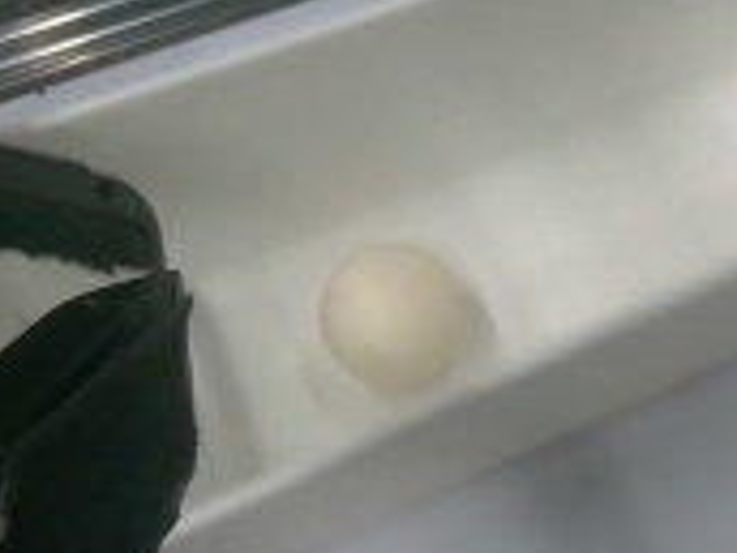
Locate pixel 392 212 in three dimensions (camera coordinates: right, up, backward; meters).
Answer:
(0.008, 0.020, -0.296)

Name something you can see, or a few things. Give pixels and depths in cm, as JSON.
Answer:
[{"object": "long white plastic tray", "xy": [649, 83], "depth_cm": 29.0}]

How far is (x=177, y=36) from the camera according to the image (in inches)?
47.78

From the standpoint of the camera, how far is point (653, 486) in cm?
25.7

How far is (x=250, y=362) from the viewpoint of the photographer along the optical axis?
0.287 meters

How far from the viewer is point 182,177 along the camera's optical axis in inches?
9.69

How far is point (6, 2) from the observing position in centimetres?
127.6

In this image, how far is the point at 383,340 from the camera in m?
0.260

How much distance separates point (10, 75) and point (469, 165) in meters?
1.062

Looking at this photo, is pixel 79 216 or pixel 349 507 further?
pixel 349 507

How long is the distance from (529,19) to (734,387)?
123 mm

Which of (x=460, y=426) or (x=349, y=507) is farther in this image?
(x=349, y=507)

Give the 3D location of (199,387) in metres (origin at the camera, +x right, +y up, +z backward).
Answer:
(-0.049, -0.033, -0.283)

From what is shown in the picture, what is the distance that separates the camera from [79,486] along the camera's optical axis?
0.073m

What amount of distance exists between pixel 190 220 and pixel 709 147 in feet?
0.545

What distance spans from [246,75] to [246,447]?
0.112 metres

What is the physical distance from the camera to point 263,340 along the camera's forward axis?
29.0cm

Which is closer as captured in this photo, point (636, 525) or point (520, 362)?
point (520, 362)
